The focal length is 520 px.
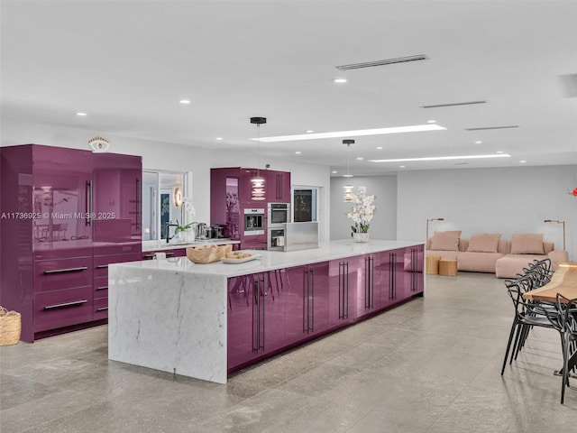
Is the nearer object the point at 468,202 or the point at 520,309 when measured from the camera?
the point at 520,309

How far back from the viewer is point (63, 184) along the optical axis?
5.95 metres

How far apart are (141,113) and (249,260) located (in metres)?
2.03

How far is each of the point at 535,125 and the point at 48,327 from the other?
621cm

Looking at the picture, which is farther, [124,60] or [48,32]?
[124,60]

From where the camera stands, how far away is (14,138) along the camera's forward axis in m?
6.17

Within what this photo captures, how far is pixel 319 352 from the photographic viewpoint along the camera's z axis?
17.0 ft

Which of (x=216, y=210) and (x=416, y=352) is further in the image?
(x=216, y=210)

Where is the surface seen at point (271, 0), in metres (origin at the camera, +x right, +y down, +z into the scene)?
(-0.08, -1.08, 2.61)

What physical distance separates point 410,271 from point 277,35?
5.69 metres

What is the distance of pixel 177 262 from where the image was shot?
16.8 feet

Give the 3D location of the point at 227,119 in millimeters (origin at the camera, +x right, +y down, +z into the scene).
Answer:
(-711, -1132, 6125)

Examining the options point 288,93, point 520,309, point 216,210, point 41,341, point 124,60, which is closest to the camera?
point 124,60

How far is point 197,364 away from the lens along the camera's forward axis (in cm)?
438

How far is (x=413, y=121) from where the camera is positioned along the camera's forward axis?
20.4ft

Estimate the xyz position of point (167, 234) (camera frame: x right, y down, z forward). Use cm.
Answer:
(-194, 28, 838)

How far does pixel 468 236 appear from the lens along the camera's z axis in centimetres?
1318

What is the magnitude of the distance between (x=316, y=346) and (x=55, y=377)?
246cm

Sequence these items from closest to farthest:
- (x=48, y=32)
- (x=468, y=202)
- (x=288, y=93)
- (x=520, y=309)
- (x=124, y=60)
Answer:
(x=48, y=32)
(x=124, y=60)
(x=288, y=93)
(x=520, y=309)
(x=468, y=202)

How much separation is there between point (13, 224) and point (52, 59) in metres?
2.77

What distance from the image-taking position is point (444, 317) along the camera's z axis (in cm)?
694

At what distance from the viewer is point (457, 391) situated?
408cm

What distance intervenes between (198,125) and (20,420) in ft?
13.1
